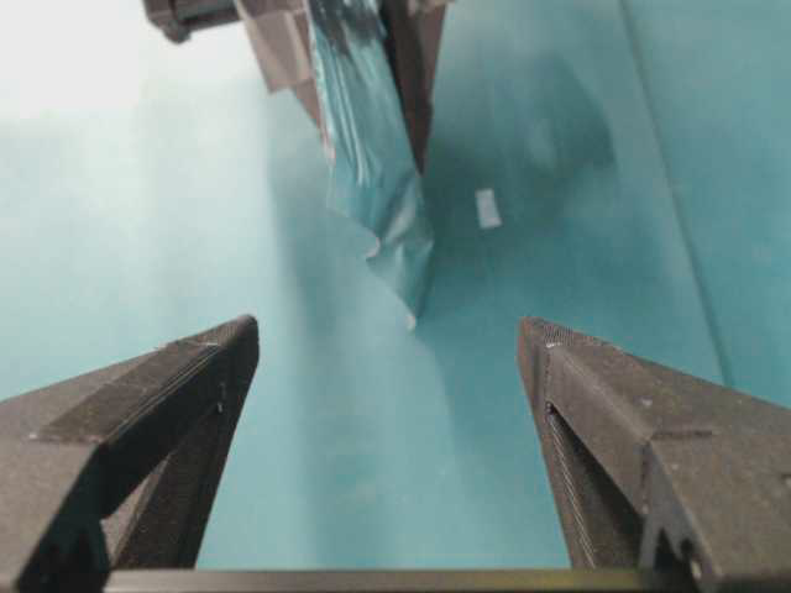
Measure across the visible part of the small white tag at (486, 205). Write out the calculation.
Physical span: about 2.1 cm
Edges: (482, 188), (492, 229)
Apparent span = sqrt((492 - 482)^2 + (229 - 188)^2) = 42 px
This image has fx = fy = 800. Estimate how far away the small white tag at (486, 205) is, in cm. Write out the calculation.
Distance = focal length * physical span / apparent span = 800 * 2.1 / 42 = 40.0 cm
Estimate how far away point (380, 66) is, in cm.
26.6
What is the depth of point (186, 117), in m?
0.400
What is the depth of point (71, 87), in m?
0.407
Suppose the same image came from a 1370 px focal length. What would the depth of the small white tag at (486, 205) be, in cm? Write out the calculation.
Distance = focal length * physical span / apparent span = 1370 * 2.1 / 42 = 68.5 cm
